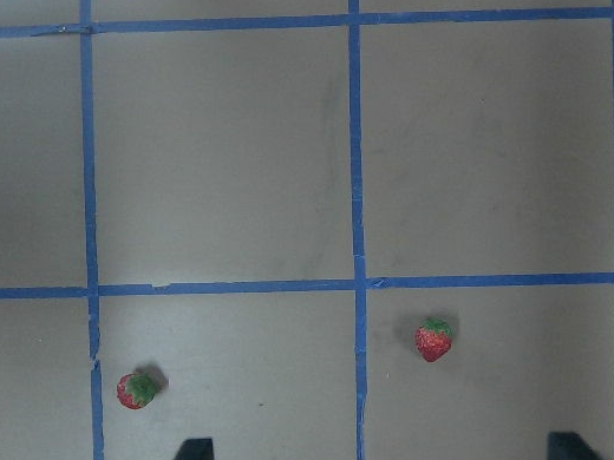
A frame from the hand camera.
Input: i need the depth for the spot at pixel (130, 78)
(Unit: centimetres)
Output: Approximately 50.7 cm
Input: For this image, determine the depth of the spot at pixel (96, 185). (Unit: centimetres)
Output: Approximately 51.0 cm
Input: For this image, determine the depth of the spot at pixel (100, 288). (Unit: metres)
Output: Approximately 0.509 m
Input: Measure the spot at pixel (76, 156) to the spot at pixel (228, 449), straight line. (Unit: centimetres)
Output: Approximately 30.2 cm
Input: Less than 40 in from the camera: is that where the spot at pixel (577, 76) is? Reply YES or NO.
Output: YES
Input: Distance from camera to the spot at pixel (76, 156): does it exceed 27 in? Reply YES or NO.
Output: NO
